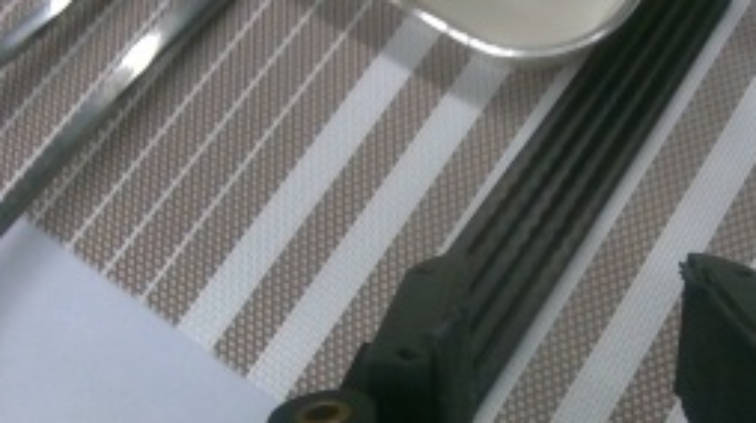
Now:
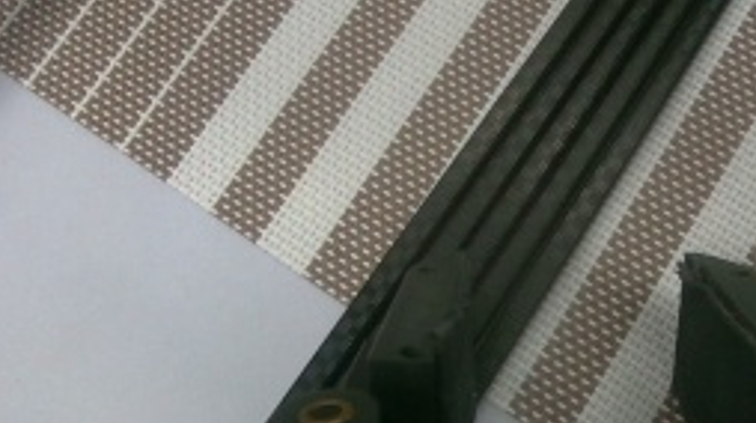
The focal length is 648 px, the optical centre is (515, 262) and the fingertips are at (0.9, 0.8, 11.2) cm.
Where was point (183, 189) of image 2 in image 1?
[189, 333]
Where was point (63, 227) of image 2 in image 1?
[92, 363]
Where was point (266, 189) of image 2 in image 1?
[255, 333]
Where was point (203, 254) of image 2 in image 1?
[203, 386]
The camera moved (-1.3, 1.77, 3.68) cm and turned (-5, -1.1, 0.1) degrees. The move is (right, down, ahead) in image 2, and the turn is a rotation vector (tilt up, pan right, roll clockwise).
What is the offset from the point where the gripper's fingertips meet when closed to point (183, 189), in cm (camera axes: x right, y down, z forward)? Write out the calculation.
Match in image 1: (189, 333)
Lens distortion: small
Corrected for the turn = (189, 333) rotated by (5, 1.1, -0.1) degrees = (206, 276)
Disparity in y = 276 - 189 = 87 px
Pixels from centre = 276 - 262 = 14 px
Depth = (focal length × move down - pixels from centre × move ahead) / disparity = (648 × 1.77 - 14 × 3.68) / 87 = (1146.96 - 51.52) / 87 = 1095.44 / 87 = 12.6 cm
Right of the camera = (x - centre x) × depth / focal length = (183 - 515) × 12.6 / 648 = -6.5 cm
Down from the camera = (y - centre y) × depth / focal length = (189 - 262) × 12.6 / 648 = -1.4 cm
Offset = (right, down, depth) - fingertips = (-6.5, -1.4, 12.6) - (0.9, 0.8, 11.2) = (-7.4, -2.2, 1.4) cm
If I closed now, would that point be between the fingertips? no
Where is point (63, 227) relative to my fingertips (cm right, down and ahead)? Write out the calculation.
Match in image 1: (92, 363)
Lens distortion: small
Corrected for the turn = (92, 363) rotated by (5, 1.1, -0.1) degrees = (114, 306)
Disparity in y = 306 - 227 = 79 px
Pixels from centre = 306 - 262 = 44 px
Depth = (focal length × move down - pixels from centre × move ahead) / disparity = (648 × 1.77 - 44 × 3.68) / 79 = (1146.96 - 161.92) / 79 = 985.04 / 79 = 12.5 cm
Right of the camera = (x - centre x) × depth / focal length = (63 - 515) × 12.5 / 648 = -8.7 cm
Down from the camera = (y - centre y) × depth / focal length = (227 - 262) × 12.5 / 648 = -0.7 cm
Offset = (right, down, depth) - fingertips = (-8.7, -0.7, 12.5) - (0.9, 0.8, 11.2) = (-9.6, -1.5, 1.3) cm
If I closed now, would that point be between the fingertips? no
